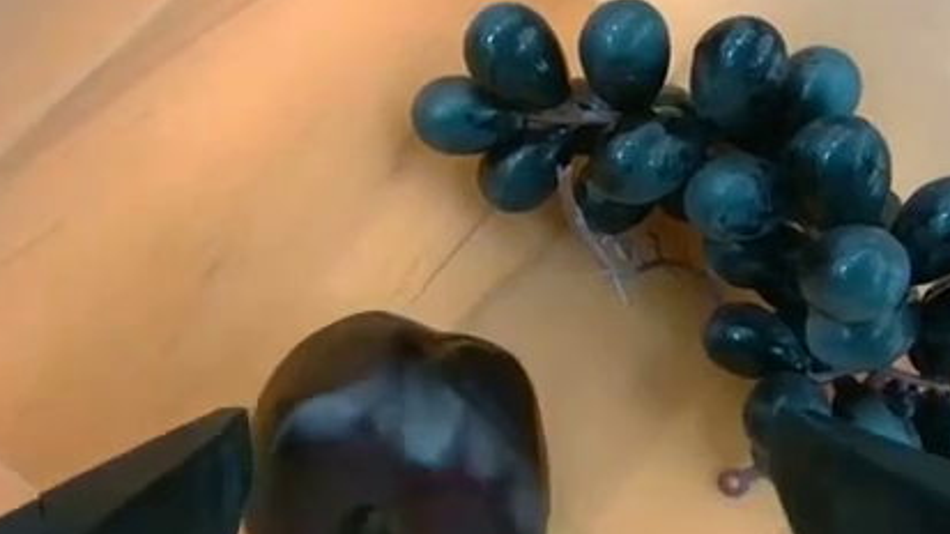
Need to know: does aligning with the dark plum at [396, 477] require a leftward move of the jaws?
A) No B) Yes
B

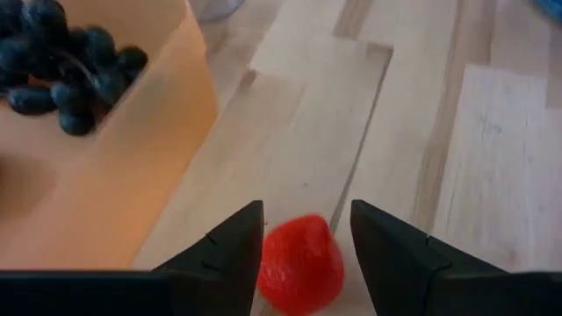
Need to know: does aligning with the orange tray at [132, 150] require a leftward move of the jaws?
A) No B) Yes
B

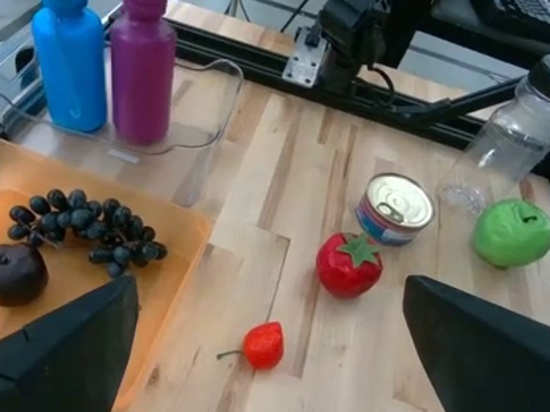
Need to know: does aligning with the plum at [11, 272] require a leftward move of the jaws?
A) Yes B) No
A

